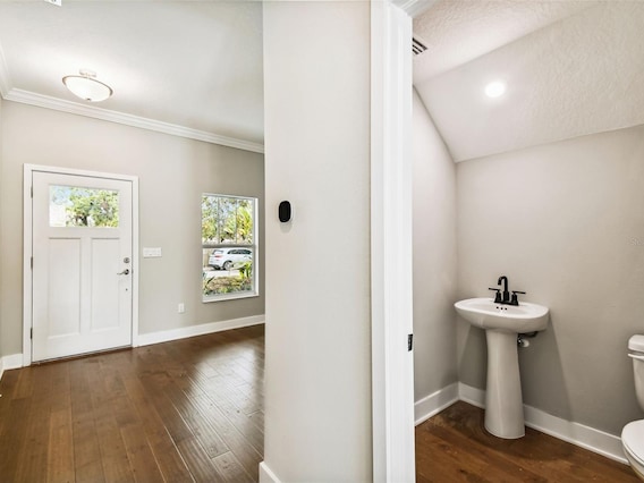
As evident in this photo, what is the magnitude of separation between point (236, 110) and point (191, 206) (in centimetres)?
145

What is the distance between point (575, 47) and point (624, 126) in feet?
1.81

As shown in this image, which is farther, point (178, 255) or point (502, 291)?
point (178, 255)

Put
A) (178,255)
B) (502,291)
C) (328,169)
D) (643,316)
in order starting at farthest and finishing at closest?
(178,255), (502,291), (643,316), (328,169)

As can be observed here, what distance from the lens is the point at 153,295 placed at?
3923mm

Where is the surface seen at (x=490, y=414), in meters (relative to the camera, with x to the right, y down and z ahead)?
(1.11, 1.15, 2.16)

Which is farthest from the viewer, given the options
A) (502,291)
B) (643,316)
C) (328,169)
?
(502,291)

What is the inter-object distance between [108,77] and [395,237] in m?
3.26

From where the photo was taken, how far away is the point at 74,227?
3371 mm

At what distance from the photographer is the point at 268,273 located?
5.33ft

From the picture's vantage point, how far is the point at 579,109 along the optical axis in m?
1.97

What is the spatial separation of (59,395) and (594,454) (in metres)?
3.85

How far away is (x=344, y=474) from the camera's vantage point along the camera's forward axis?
1.18 metres

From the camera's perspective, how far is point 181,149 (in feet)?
13.8

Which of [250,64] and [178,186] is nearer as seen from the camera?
[250,64]

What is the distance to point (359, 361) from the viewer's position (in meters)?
1.13

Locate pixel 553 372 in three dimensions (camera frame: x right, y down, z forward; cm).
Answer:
(154, 87, 219)

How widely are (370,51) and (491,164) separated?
5.85 feet

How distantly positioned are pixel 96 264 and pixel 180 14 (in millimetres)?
2781

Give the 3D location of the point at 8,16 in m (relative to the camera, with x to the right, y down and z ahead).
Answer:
(-2.16, -1.55, 2.09)

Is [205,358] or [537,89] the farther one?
[205,358]

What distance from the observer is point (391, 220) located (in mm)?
1044

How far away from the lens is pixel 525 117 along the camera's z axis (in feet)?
7.07
